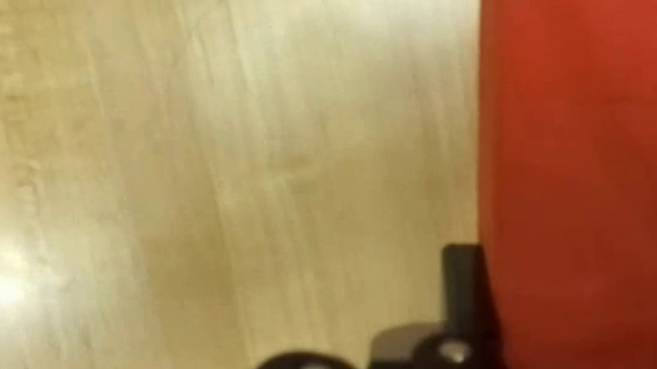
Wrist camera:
Input: Which has the lower depth value, the spot at (468, 209) or the orange-red rectangular block @ (626, 121)?
Output: orange-red rectangular block @ (626, 121)
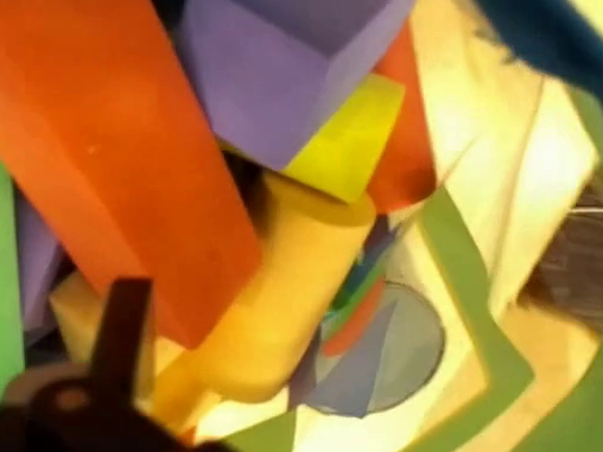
Input: Which has the lower depth value, the spot at (171, 274) or the spot at (492, 235)?
Output: spot at (171, 274)
